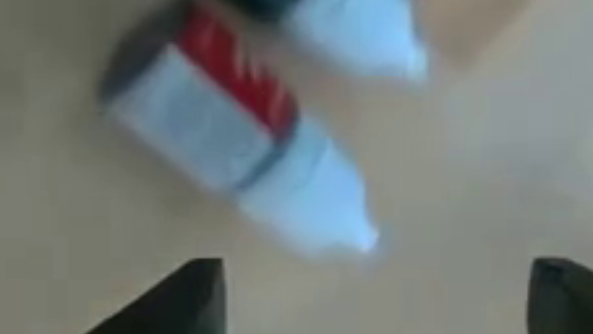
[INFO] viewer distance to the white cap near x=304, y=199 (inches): 5
